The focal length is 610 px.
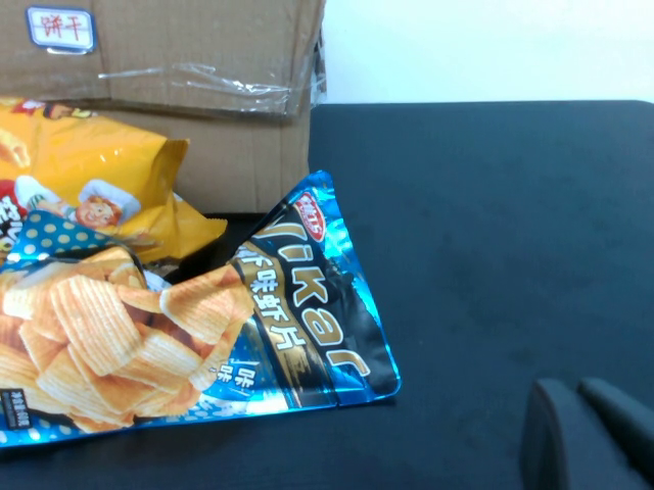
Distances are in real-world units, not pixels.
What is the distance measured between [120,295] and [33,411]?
0.070 m

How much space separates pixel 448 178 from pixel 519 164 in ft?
0.229

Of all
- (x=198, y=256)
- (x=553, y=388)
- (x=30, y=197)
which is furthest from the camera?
(x=198, y=256)

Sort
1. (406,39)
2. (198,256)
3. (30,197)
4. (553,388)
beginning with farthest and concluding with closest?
(406,39) → (198,256) → (30,197) → (553,388)

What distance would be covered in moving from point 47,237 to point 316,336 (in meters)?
0.149

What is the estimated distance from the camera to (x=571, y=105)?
60.9 cm

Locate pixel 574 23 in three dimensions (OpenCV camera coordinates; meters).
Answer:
(0.240, -0.214, 0.580)

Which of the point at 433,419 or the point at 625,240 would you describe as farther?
the point at 625,240

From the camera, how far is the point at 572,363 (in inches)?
14.61

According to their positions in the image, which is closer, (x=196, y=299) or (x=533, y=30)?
(x=196, y=299)

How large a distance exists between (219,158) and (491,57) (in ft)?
1.039

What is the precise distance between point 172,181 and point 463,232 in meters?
0.227

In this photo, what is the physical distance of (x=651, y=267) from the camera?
0.440 meters

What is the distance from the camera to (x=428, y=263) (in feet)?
1.395

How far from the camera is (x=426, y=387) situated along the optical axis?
349mm

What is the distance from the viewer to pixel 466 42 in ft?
1.909

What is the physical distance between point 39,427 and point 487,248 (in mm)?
306

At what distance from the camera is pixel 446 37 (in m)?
0.576

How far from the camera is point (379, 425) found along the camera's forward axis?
0.329 meters

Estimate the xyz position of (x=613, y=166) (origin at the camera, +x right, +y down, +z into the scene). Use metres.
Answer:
(0.254, -0.073, 0.534)

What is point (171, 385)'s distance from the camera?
310 millimetres

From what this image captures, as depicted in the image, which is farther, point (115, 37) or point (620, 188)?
point (620, 188)

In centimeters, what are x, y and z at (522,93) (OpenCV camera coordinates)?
(20.5, -15.9, 62.0)
